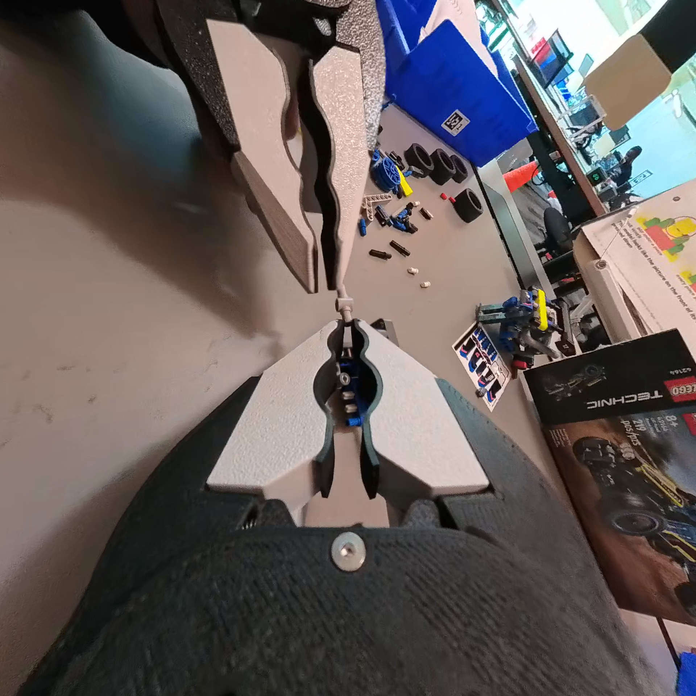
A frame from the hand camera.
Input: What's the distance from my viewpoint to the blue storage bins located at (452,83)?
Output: 41.3 centimeters.
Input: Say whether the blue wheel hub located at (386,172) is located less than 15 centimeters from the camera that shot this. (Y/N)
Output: N.
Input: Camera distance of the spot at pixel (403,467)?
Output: 6.7 centimeters.
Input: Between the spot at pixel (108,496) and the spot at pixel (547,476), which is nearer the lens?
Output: The spot at pixel (108,496).
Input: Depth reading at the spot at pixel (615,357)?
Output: 29.9 centimeters.
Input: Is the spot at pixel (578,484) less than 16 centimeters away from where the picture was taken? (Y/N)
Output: N.
